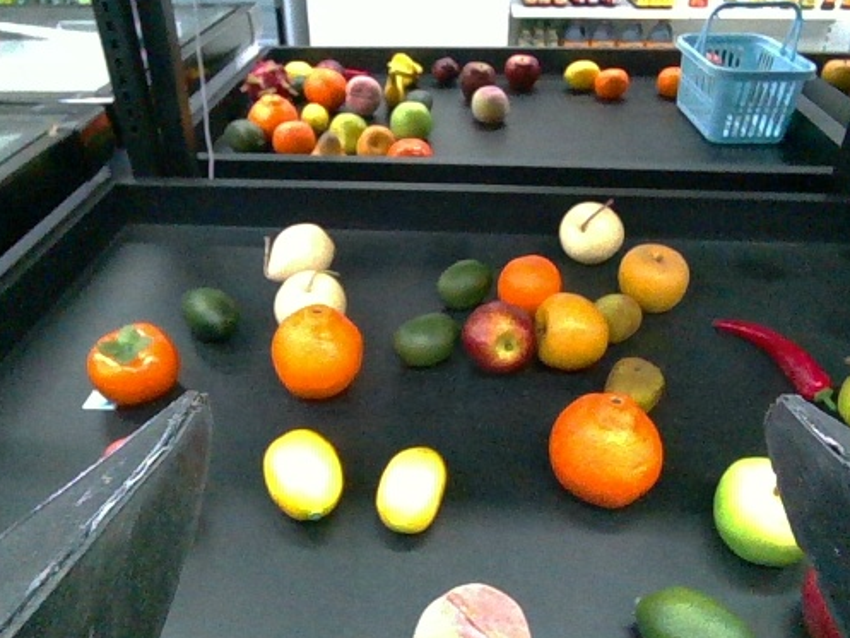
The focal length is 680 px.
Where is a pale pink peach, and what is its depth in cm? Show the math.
Pixel: (471, 628)
Edge pixels: (416, 626), (527, 626)
Size in the image = 527 - 416 = 111 px
Actual size ~ 7.9 cm
Depth = focal length * actual size / size in the image = 680 * 7.9 / 111 = 48.4 cm
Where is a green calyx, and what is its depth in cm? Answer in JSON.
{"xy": [130, 358], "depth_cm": 70.9}
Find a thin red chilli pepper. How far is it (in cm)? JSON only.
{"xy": [782, 354], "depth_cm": 76.0}
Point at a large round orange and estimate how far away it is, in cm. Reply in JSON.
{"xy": [318, 351], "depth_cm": 71.0}
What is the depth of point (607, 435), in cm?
59.2
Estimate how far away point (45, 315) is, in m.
0.860
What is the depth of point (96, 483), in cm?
8.0
